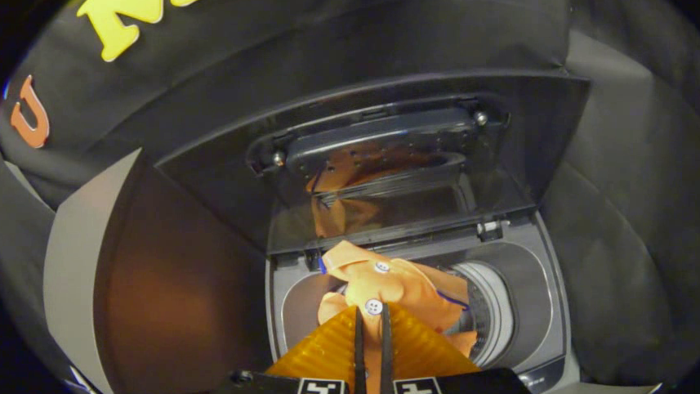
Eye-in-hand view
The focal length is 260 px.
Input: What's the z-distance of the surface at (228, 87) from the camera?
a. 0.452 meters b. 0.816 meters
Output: a. 0.452 meters
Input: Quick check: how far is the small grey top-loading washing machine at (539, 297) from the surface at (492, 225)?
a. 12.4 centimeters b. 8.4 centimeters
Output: a. 12.4 centimeters
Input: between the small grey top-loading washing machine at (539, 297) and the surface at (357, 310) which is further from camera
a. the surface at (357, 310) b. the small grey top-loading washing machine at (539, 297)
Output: b. the small grey top-loading washing machine at (539, 297)
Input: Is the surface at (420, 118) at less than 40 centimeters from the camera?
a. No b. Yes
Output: b. Yes
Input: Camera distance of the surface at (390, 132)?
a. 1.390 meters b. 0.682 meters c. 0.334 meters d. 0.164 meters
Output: d. 0.164 meters
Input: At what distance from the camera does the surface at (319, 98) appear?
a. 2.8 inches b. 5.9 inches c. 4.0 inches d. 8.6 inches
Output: b. 5.9 inches
